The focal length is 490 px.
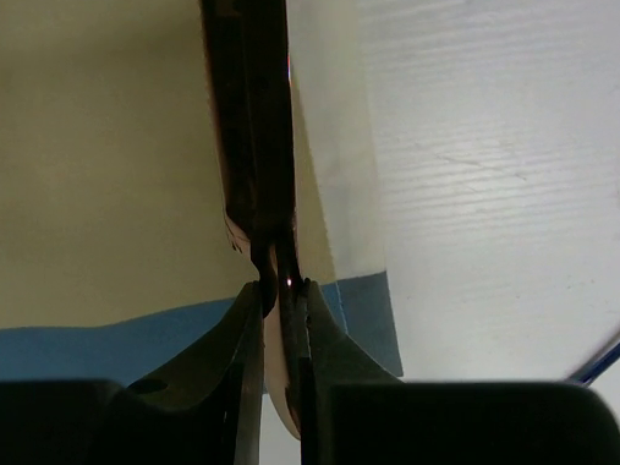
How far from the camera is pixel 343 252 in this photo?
19.8cm

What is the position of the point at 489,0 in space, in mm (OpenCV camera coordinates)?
(56, -73, 151)

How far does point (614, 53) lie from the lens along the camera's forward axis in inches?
6.31

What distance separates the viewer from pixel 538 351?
0.760 ft

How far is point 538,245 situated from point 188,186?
0.467 ft

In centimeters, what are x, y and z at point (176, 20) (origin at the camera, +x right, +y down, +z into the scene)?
(-4.2, -6.6, 14.9)

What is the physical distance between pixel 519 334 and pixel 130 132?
0.621ft

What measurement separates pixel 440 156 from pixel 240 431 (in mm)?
143

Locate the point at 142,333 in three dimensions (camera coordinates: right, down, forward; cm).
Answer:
(-7.6, 4.6, 21.7)

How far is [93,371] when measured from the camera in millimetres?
229

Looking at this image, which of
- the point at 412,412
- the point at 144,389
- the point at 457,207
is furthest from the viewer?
the point at 457,207

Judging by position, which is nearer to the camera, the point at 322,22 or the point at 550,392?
the point at 550,392

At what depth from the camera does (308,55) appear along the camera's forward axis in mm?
157

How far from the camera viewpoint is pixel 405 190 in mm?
185

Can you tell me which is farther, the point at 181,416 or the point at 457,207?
the point at 457,207

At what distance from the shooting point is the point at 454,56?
15.9 cm

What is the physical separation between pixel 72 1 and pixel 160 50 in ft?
0.096

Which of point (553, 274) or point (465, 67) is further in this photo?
point (553, 274)

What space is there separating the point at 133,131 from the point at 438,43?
10.7cm

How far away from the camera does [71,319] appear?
212 millimetres

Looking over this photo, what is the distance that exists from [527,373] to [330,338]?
0.183m

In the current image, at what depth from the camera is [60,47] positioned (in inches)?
6.02

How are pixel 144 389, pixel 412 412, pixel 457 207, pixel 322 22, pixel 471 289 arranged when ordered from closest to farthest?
1. pixel 412 412
2. pixel 144 389
3. pixel 322 22
4. pixel 457 207
5. pixel 471 289
